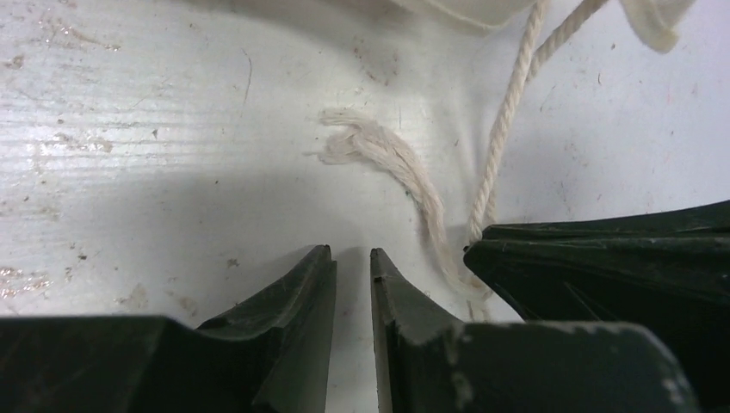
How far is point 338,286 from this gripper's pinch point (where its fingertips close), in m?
0.019

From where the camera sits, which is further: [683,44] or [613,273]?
[683,44]

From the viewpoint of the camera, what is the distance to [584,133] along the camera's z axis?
0.795 ft

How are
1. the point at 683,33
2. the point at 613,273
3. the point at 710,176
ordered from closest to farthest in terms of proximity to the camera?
the point at 613,273 → the point at 683,33 → the point at 710,176

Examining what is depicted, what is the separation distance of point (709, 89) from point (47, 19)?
467 mm

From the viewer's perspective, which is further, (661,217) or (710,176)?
(710,176)

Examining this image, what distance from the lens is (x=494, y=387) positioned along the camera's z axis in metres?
0.029

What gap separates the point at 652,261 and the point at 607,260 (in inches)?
0.44

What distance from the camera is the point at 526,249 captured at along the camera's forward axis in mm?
133

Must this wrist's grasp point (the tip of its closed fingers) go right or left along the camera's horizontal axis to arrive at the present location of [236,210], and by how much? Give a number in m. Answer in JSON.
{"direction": "left", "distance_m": 0.042}

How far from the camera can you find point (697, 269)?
0.327ft

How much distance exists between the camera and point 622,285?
10.9cm

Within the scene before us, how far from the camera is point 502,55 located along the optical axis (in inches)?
7.91

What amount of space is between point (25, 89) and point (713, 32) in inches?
19.06

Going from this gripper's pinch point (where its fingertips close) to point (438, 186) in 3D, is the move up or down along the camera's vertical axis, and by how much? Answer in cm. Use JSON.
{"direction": "up", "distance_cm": 2.9}

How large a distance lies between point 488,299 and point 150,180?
0.173 meters

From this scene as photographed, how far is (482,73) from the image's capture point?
0.194 m

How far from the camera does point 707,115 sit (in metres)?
0.333

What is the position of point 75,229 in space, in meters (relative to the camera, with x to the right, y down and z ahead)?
(-0.089, 0.006, 0.114)

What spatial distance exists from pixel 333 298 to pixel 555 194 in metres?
0.163

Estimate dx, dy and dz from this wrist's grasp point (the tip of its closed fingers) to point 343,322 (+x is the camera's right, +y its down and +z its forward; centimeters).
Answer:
(-0.3, 3.1, 1.2)

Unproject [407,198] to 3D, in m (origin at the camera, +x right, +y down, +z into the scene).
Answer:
(0.021, -0.006, 0.175)

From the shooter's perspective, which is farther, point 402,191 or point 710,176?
point 710,176

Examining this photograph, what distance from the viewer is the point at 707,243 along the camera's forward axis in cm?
10.2

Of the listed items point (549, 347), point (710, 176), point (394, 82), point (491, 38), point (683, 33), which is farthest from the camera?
point (710, 176)

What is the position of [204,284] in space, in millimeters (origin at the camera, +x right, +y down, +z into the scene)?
(-57, 26, 133)

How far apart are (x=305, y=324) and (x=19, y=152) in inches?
3.89
